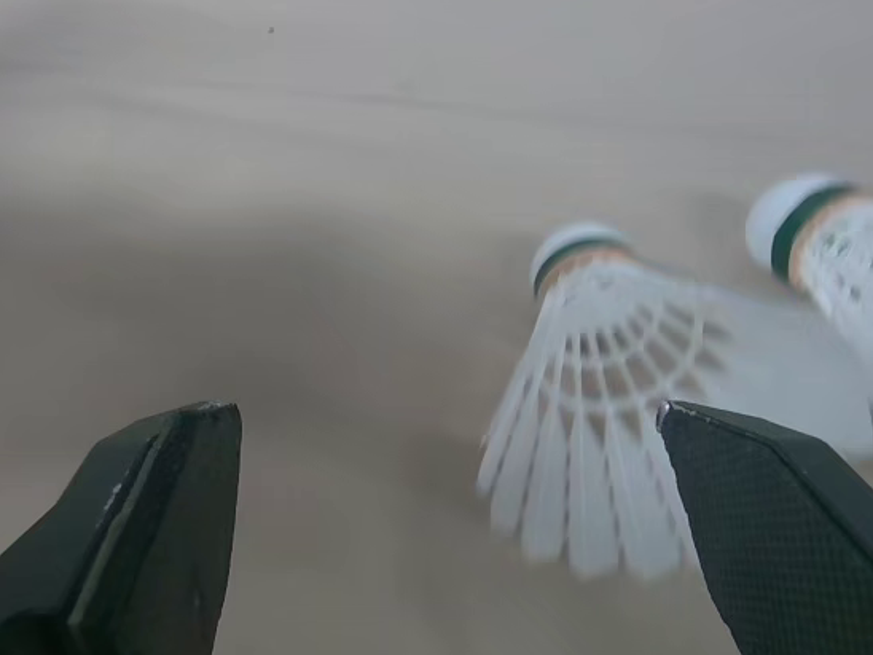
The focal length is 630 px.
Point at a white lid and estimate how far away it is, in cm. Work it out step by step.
Position in the image: (787, 195)
Edge pixels: (749, 250), (817, 174)
Size in pixels = √((817 − 749)² + (250 − 174)²) = 102 px
Physical size ≈ 2.7 cm
Distance from the camera = focal length × physical size ÷ size in pixels = 630 × 2.7 ÷ 102 = 16.7 cm
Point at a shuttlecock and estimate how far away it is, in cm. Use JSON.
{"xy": [631, 335], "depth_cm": 14.3}
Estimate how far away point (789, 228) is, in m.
0.154
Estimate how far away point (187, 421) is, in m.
0.077
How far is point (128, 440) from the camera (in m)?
0.073
